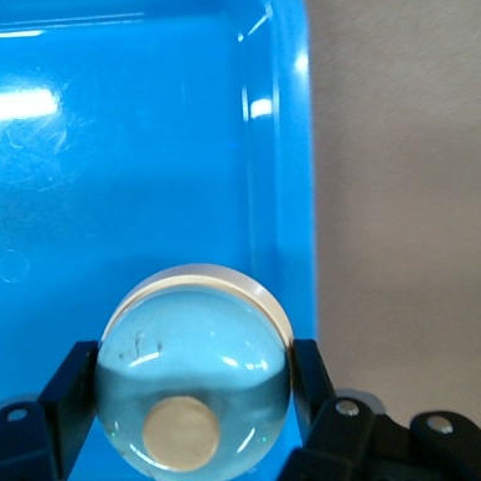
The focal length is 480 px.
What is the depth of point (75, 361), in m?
0.140
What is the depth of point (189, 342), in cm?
12.6
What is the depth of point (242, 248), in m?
0.217
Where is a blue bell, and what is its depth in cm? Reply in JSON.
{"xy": [194, 363], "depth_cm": 12.4}
